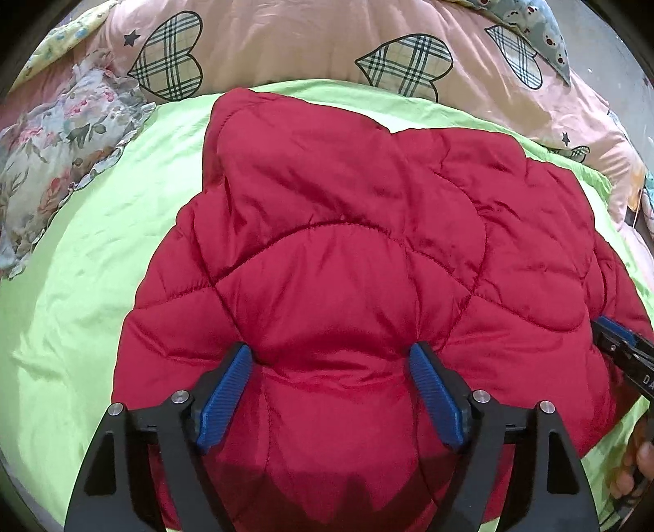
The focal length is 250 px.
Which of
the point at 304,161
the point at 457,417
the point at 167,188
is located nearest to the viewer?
the point at 457,417

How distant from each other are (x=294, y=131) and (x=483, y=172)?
0.522 feet

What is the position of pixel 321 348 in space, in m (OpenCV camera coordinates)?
(-0.002, 0.036, 0.117)

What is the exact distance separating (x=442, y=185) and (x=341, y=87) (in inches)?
16.15

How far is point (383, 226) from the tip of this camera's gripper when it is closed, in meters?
0.07

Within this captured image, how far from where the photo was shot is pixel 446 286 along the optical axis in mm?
129

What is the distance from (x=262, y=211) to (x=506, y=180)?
205 mm

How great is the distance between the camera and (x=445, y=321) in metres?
0.13

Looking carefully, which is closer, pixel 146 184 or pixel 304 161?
pixel 304 161

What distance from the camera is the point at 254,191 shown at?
0.13m

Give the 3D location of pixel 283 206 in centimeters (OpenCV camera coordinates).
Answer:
(-2.3, -3.5, 13.1)

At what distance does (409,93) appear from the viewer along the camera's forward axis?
0.44 m

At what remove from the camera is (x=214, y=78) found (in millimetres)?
396

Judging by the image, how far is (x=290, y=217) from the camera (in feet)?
0.43

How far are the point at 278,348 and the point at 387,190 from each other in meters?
0.11

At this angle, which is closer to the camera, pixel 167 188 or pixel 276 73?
pixel 167 188

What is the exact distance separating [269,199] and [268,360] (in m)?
0.08

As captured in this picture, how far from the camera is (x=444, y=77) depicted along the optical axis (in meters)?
0.39

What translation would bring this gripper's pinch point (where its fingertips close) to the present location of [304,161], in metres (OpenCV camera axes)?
(-0.012, -0.098, 0.004)

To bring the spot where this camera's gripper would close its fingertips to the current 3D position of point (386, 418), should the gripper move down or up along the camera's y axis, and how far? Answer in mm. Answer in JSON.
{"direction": "down", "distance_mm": 36}

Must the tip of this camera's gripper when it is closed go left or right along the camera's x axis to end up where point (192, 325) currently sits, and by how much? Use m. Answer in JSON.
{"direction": "left", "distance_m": 0.066}

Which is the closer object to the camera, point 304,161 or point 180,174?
point 304,161

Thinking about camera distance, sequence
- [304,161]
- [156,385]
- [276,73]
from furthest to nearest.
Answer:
[276,73]
[304,161]
[156,385]

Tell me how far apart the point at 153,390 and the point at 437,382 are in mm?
130

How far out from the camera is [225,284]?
11.8 centimetres

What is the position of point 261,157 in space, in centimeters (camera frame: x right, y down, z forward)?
(-3.7, -6.7, 13.3)

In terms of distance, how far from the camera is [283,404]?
0.367 feet
